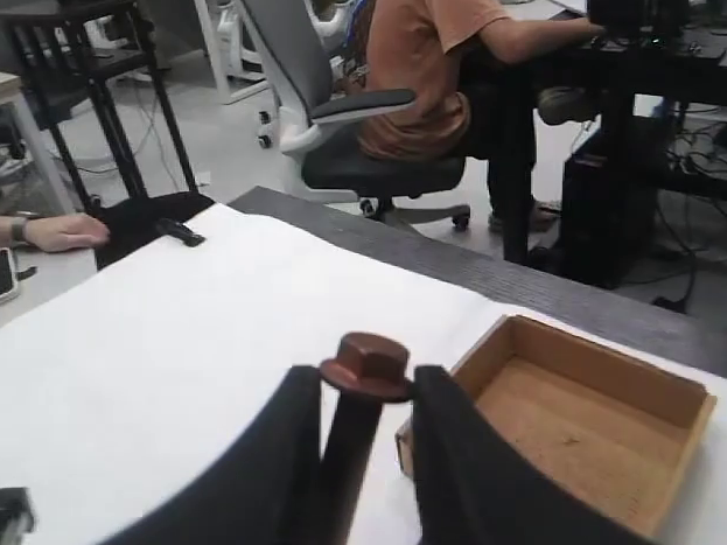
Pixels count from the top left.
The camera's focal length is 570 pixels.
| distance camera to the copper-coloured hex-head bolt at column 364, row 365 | 12 cm. |
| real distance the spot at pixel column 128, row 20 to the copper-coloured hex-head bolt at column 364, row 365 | 207 cm. |
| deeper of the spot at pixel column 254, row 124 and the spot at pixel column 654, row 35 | The spot at pixel column 254, row 124. |
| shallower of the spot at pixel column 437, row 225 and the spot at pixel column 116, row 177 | The spot at pixel column 437, row 225. |
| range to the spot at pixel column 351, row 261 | 63 cm. |
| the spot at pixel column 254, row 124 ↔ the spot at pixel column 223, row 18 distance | 58 cm. |
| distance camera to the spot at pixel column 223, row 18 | 268 cm. |
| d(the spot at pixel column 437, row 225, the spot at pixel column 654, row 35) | 108 cm. |
